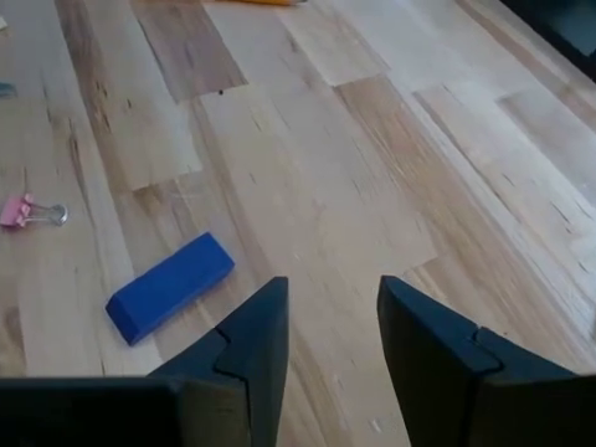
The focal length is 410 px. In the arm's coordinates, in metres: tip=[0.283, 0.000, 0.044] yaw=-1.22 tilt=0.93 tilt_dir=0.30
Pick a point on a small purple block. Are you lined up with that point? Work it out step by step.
Small purple block: pixel (170, 288)
Where the gripper would land if lowered straight down: (320, 351)
Offset right in the picture ≈ -0.059 m
Offset up in the picture ≈ 0.022 m
Picture right, in the arm's axes = (cos(yaw), sin(yaw)) = (cos(-1.22), sin(-1.22)) = (0.344, -0.939)
Picture up, in the arm's axes = (-sin(yaw), cos(yaw)) = (0.939, 0.344)
Move = offset right × picture right + offset up × picture up = -0.059 × (0.344, -0.939) + 0.022 × (0.939, 0.344) = (0.000, 0.063) m
New position = tip + move = (0.283, 0.000) + (0.000, 0.063) = (0.283, 0.063) m
Distance to move = √(0.000² + 0.063²) = 0.063 m
Lined up (within 0.02 m)? 0.063 ≥ 0.02, so no
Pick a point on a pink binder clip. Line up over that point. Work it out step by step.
Pink binder clip: pixel (31, 211)
Where the gripper would land if lowered straight down: (320, 351)
Offset right in the picture ≈ -0.127 m
Offset up in the picture ≈ 0.057 m
Picture right, in the arm's axes = (cos(yaw), sin(yaw)) = (cos(-1.22), sin(-1.22)) = (0.344, -0.939)
Picture up, in the arm's axes = (-sin(yaw), cos(yaw)) = (0.939, 0.344)
Move = offset right × picture right + offset up × picture up = -0.127 × (0.344, -0.939) + 0.057 × (0.939, 0.344) = (0.010, 0.139) m
New position = tip + move = (0.283, 0.000) + (0.010, 0.139) = (0.293, 0.139) m
Distance to move = √(0.010² + 0.139²) = 0.139 m
Lined up to begin with (within 0.02 m)? 0.139 ≥ 0.02, so no
